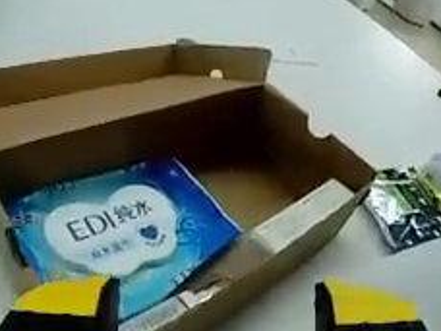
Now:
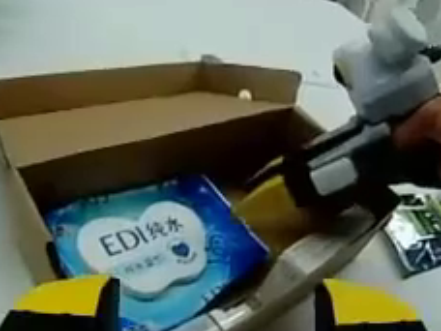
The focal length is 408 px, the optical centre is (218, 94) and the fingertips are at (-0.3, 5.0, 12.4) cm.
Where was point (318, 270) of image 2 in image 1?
[290, 246]
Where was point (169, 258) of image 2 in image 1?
[137, 241]
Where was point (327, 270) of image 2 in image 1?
[304, 248]
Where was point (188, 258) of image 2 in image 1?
[157, 240]
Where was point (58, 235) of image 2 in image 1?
[27, 222]
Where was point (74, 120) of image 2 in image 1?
[41, 110]
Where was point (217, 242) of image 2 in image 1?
[188, 224]
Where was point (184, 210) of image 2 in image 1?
[153, 192]
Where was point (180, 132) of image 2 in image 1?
[147, 114]
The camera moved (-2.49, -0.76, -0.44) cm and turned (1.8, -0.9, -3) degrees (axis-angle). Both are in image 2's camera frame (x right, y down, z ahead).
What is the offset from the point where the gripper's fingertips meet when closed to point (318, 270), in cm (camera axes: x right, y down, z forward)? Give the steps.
Match in image 1: (290, 246)
Lens distortion: too large to triangulate
Depth ≈ 28.0 cm
Right of the camera ≈ 7.5 cm
Down from the camera ≈ 13.2 cm
Offset = (right, down, depth) - fingertips = (7.5, 13.2, 28.0) - (-0.3, 5.0, 12.4) = (7.8, 8.2, 15.6) cm
Between the fingers? no
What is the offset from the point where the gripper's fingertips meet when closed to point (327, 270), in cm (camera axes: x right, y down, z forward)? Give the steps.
Match in image 1: (304, 248)
Lens distortion: too large to triangulate
Depth ≈ 31.5 cm
Right of the camera ≈ 9.3 cm
Down from the camera ≈ 14.9 cm
Offset = (right, down, depth) - fingertips = (9.3, 14.9, 31.5) - (-0.3, 5.0, 12.4) = (9.6, 9.9, 19.1) cm
Between the fingers? no
